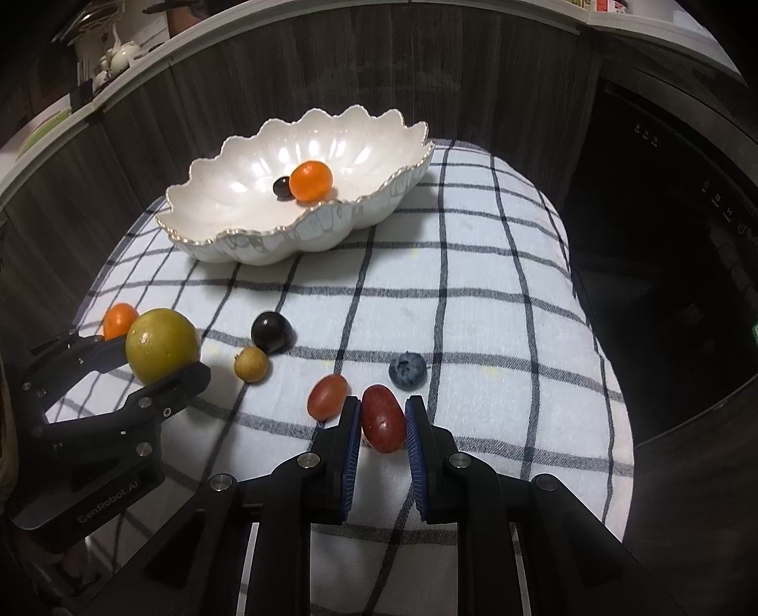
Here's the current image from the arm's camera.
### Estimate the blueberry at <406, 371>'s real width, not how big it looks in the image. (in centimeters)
2.1

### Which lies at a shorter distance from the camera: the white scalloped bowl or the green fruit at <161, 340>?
green fruit

